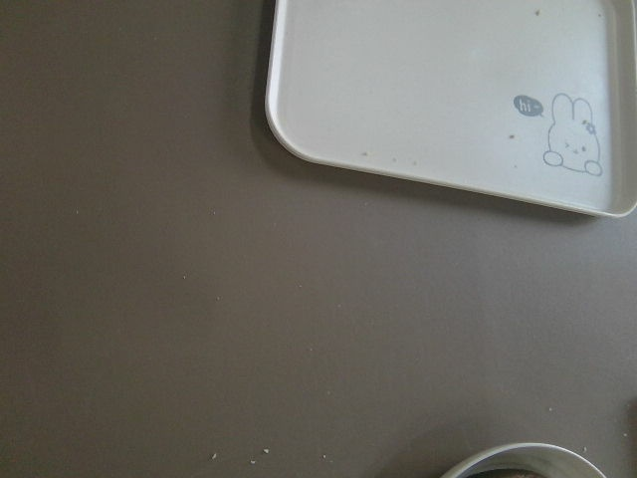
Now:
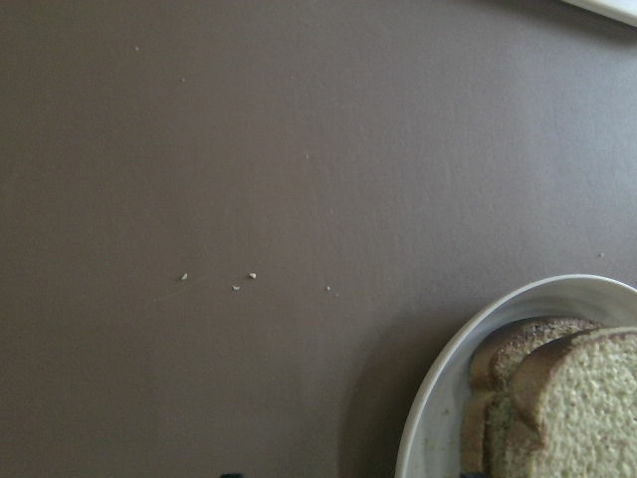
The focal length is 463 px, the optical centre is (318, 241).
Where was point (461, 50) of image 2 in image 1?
[435, 248]
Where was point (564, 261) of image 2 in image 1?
[518, 416]
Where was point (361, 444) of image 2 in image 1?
out of view
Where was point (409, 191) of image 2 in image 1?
[391, 370]
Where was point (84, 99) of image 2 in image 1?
[143, 322]
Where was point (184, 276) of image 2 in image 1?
[214, 456]
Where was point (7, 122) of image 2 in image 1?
[87, 347]
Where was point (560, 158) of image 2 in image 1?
[516, 329]
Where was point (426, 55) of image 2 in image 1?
[406, 256]
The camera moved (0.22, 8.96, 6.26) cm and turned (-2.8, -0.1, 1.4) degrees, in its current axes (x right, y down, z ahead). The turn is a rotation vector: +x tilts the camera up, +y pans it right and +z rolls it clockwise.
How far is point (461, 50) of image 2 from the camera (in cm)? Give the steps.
Same point in image 1: (435, 248)
Lens distortion: small
With the camera's turn undone = (435, 248) rotated by (2.8, 0.1, -1.4) degrees = (436, 222)
Disparity in y = 222 - 50 = 172 px
Pixels from centre = 222 - 241 = -19 px
Depth = (focal length * move down - pixels from centre * move ahead) / disparity = (463 * 8.96 - (-19) * 6.26) / 172 = (4148.48 - (-118.94)) / 172 = 4267.42 / 172 = 24.8 cm
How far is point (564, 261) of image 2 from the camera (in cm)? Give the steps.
Same point in image 1: (518, 416)
Lens distortion: small
With the camera's turn undone = (518, 416) rotated by (2.8, 0.1, -1.4) degrees = (519, 386)
Disparity in y = 386 - 261 = 125 px
Pixels from centre = 386 - 241 = 145 px
Depth = (focal length * move down - pixels from centre * move ahead) / disparity = (463 * 8.96 - 145 * 6.26) / 125 = (4148.48 - 907.7) / 125 = 3240.78 / 125 = 25.9 cm
